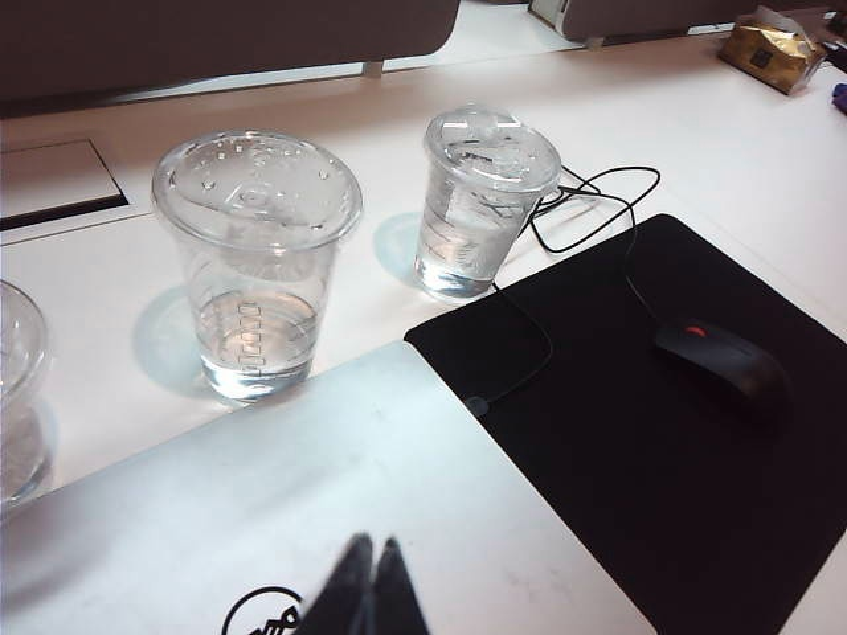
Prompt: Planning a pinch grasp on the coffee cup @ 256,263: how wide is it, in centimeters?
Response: 8.5 cm

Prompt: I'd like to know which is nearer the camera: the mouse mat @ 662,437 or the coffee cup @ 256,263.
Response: The coffee cup

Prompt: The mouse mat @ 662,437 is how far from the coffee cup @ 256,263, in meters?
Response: 0.303 m

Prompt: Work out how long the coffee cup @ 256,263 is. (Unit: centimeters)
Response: 14.6 cm

